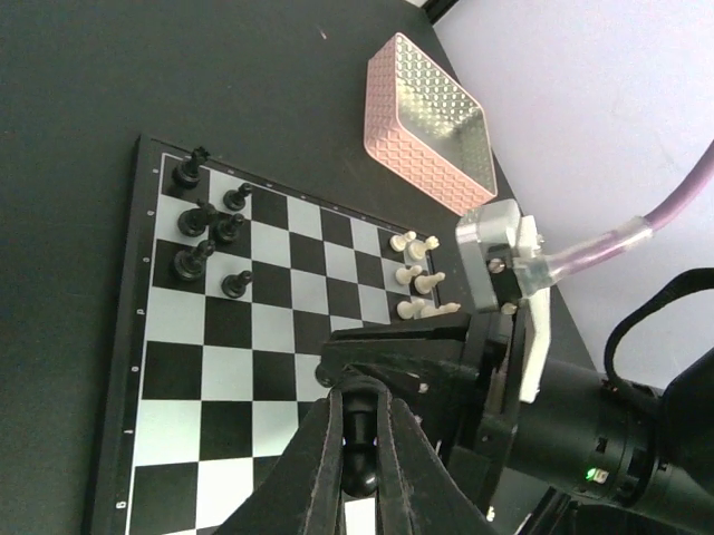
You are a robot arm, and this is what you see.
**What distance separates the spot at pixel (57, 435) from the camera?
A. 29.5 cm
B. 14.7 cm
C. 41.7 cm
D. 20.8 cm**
D

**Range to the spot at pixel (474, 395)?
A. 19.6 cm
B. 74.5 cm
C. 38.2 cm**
A

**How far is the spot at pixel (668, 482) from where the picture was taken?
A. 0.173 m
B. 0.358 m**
A

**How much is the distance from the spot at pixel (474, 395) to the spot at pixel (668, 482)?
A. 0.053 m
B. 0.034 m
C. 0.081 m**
C

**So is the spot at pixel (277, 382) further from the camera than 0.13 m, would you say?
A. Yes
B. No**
A

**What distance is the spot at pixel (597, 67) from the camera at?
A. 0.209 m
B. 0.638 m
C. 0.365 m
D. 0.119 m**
B

